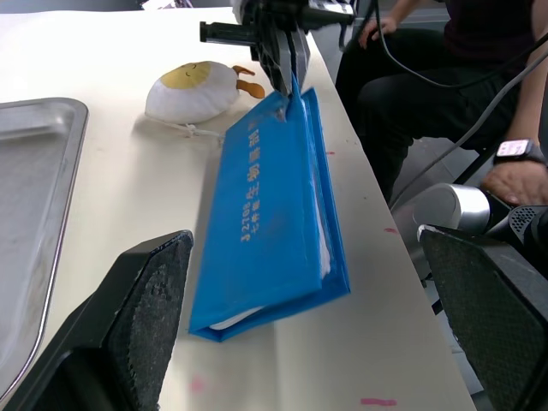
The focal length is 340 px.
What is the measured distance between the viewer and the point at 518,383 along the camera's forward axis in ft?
0.21

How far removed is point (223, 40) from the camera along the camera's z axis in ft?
0.88

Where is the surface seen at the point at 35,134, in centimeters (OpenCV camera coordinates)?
(-23.0, -6.7, 32.1)

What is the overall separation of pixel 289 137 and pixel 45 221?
0.606 ft

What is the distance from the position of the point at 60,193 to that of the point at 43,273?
6.9 cm

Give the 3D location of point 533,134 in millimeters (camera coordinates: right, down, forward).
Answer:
(452, -122, 586)

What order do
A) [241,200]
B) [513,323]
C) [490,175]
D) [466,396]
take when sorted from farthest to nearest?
1. [490,175]
2. [241,200]
3. [466,396]
4. [513,323]

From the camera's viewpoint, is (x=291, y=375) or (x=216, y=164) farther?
(x=216, y=164)

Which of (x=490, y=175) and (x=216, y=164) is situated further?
(x=490, y=175)

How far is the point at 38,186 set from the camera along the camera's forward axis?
10.59 inches

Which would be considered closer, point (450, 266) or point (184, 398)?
point (450, 266)

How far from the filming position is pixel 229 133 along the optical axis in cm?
28.6

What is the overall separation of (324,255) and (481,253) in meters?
0.08

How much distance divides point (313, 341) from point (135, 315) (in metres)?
0.14

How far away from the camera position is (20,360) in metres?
0.17

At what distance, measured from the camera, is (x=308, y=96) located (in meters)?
0.23

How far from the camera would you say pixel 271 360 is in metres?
0.17

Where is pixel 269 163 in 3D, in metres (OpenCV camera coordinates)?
(-0.004, -0.026, 0.215)

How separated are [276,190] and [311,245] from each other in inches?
2.09

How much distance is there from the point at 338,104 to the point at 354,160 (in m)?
0.09

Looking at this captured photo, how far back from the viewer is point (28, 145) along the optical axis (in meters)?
0.31

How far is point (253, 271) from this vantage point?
0.17 m

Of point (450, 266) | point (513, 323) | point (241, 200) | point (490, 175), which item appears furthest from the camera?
point (490, 175)
